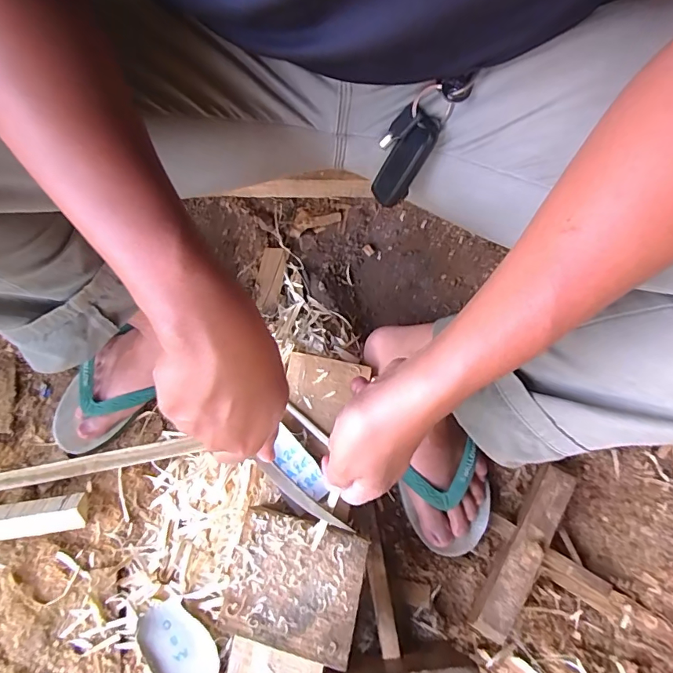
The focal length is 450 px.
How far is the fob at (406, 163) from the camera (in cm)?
35.5
